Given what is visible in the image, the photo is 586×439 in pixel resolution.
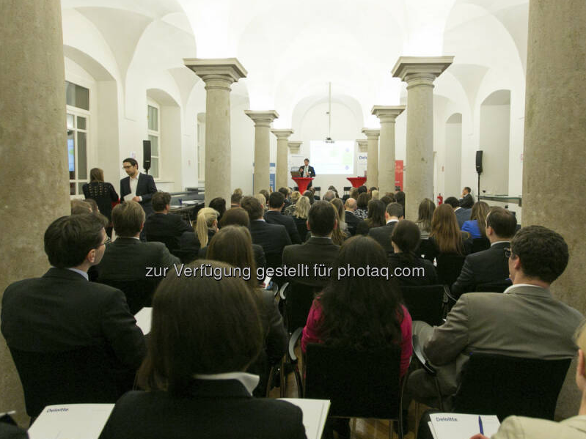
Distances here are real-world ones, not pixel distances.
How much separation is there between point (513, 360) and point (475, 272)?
5.17 feet

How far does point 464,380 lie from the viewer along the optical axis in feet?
5.79

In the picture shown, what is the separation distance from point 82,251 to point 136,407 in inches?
43.1

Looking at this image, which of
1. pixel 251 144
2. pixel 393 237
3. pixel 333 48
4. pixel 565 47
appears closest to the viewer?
pixel 565 47

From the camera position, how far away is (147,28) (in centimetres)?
968

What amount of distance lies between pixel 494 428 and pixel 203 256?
240cm

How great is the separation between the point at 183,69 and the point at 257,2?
4719mm

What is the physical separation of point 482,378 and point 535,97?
164 centimetres

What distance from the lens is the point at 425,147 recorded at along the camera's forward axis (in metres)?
7.56

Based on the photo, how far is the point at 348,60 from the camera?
46.5 ft

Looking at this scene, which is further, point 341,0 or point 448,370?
point 341,0

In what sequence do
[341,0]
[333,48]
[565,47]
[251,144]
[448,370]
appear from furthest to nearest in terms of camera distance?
[251,144]
[333,48]
[341,0]
[565,47]
[448,370]

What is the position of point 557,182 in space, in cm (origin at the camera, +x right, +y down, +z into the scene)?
(142, -20, 247)

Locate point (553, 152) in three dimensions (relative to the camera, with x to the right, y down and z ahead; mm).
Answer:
(1404, -360, 2467)

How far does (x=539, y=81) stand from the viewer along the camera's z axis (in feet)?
8.28

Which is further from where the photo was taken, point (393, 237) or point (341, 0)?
point (341, 0)

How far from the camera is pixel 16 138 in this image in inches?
95.2

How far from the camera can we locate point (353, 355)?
1932 mm

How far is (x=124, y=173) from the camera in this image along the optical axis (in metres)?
10.8

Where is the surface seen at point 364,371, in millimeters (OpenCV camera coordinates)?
(305, 646, 1953)

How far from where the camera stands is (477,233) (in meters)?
4.83

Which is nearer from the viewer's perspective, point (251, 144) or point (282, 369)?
point (282, 369)

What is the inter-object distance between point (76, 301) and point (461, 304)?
156cm
